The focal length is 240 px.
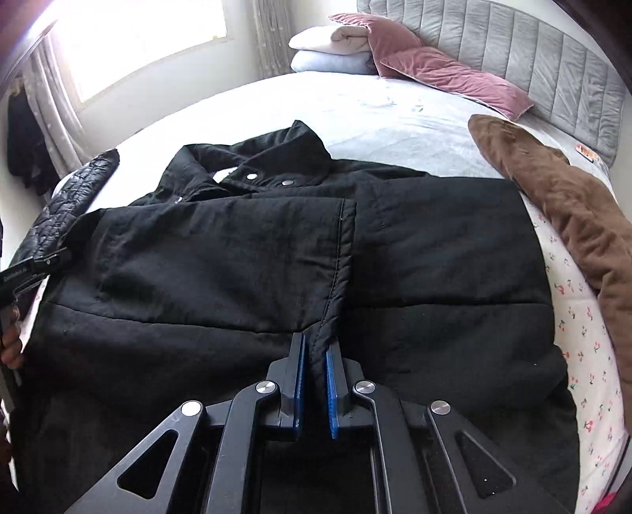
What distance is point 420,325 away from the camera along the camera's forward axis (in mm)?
119

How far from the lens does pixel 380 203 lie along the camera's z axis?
6.80 inches

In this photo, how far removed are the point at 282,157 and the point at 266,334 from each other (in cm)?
20.8

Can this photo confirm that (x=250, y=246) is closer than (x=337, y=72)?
Yes

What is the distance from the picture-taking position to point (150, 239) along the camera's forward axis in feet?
0.539

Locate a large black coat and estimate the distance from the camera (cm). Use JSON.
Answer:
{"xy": [415, 245], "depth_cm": 14.9}

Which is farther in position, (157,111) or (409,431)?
(157,111)

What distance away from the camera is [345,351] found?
11.7cm

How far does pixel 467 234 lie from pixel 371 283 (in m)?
0.081

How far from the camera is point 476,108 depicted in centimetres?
55.5

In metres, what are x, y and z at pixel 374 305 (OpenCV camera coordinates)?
(0.031, 0.016, 0.130)

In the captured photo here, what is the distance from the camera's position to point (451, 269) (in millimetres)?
132

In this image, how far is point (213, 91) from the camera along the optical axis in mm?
1573

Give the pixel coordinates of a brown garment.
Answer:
(565,206)

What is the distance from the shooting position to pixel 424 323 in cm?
11.9

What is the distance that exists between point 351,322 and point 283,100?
2.395 ft

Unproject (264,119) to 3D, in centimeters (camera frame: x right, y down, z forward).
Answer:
(-12.5, -37.0, 48.0)

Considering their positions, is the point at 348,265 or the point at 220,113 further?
the point at 220,113

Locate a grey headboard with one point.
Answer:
(545, 51)

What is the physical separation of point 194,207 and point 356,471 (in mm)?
206
